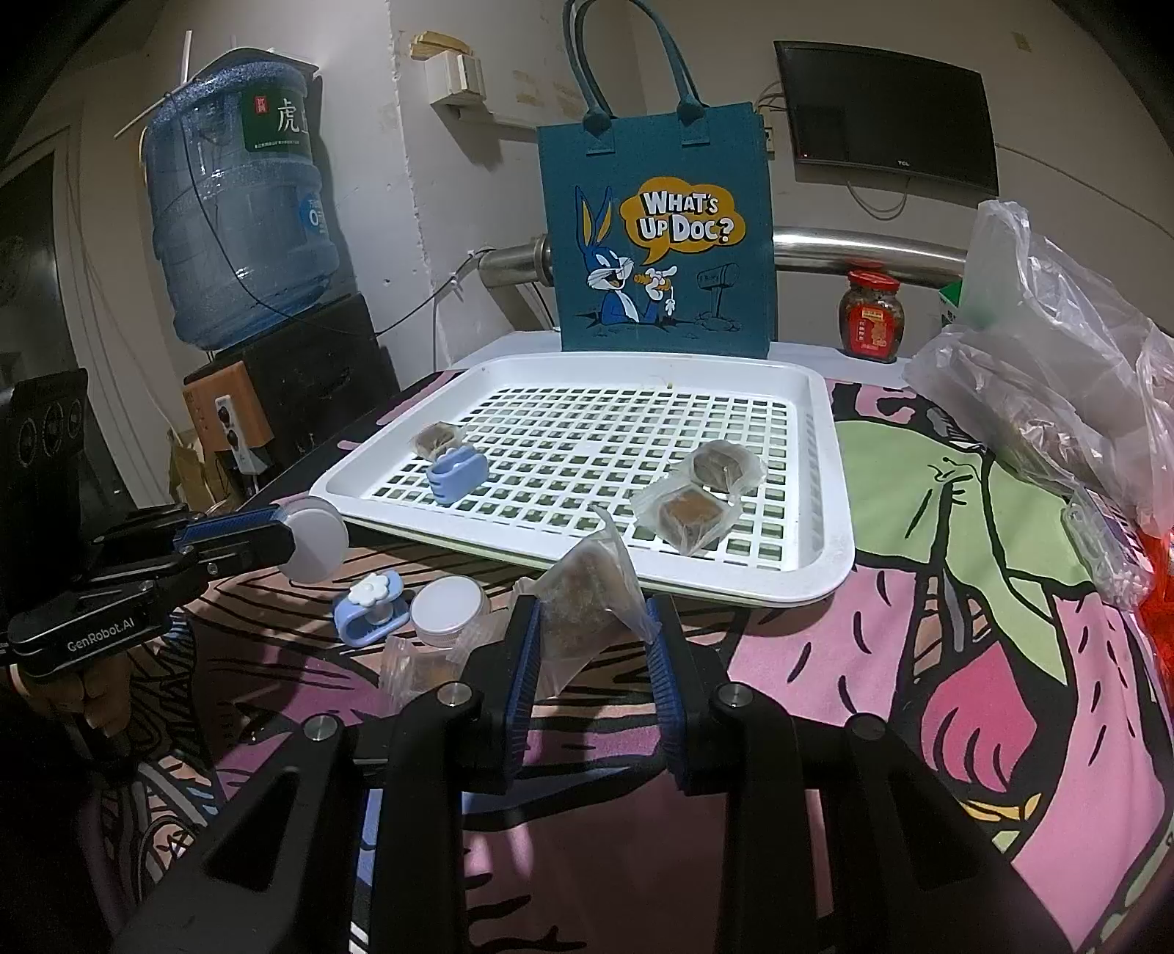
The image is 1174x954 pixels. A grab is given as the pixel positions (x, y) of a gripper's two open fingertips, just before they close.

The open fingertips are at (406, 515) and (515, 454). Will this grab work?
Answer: Yes

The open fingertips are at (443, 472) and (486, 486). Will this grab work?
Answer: Yes

